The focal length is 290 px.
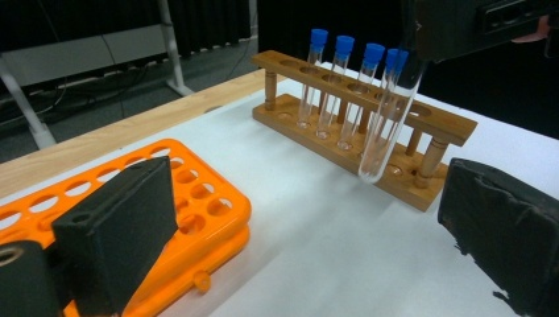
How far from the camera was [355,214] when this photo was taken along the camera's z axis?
266 mm

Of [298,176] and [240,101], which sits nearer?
[298,176]

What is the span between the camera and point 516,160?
1.100ft

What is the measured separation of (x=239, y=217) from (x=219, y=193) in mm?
26

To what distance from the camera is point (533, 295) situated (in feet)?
0.20

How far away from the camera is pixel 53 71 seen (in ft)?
4.41

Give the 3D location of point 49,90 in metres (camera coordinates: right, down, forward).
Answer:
(-1.385, -0.412, 1.707)

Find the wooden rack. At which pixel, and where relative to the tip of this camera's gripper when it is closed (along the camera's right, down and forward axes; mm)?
(437, 126), offset (117, -34, 115)

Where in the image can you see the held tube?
(388,119)

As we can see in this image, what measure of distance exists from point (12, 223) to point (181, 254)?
131 mm

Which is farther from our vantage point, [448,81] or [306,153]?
[448,81]

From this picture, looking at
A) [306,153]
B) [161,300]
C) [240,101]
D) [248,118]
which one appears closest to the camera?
[161,300]

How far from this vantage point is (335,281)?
0.706 ft

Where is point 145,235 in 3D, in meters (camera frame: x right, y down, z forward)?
(-0.036, 0.020, 0.076)

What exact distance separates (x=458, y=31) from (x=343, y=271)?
179 mm

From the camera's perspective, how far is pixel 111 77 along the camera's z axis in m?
1.91

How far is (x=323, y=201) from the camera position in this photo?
27.8 centimetres

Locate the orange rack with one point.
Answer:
(199,204)

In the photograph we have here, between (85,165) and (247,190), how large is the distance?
183 mm

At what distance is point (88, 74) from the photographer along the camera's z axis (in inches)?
71.68
